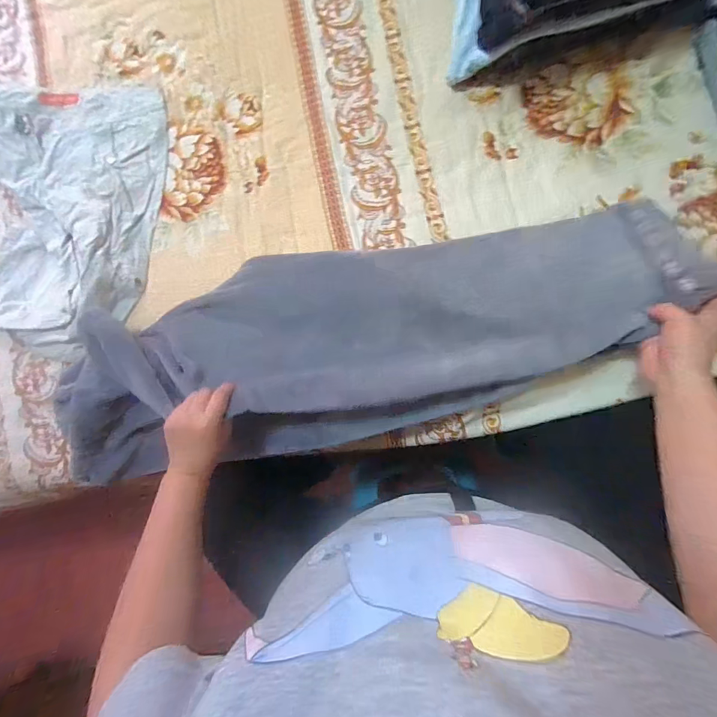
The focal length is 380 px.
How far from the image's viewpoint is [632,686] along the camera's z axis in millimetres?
194

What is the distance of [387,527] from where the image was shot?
30.4cm

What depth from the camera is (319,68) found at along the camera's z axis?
58.9 centimetres

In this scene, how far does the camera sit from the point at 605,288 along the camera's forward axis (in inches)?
18.51

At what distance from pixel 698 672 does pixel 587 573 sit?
5.9 cm

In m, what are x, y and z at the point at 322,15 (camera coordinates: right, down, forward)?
(-0.059, -0.551, 0.594)

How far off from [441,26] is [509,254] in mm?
385

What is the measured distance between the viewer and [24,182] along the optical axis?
61.8 cm

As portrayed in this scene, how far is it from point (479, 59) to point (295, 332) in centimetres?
47.1

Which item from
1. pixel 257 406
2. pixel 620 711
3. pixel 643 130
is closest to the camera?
pixel 620 711

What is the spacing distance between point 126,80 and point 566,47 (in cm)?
72.0

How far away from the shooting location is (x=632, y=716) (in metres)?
0.184

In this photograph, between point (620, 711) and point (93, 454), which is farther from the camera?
point (93, 454)

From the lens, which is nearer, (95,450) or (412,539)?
(412,539)

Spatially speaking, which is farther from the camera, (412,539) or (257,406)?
(257,406)

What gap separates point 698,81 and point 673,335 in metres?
0.414

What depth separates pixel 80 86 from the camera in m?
0.641

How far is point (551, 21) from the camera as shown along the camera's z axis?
0.571 metres

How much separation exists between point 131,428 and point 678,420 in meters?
0.665

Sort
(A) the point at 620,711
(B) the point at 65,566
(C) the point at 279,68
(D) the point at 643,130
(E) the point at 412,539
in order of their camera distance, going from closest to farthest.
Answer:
(A) the point at 620,711, (E) the point at 412,539, (D) the point at 643,130, (C) the point at 279,68, (B) the point at 65,566

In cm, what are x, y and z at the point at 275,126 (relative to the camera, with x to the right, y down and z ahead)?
(-13.8, -38.0, 60.6)

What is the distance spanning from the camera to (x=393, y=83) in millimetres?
582

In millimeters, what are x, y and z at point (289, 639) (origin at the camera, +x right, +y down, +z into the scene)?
(-43, 171, 235)
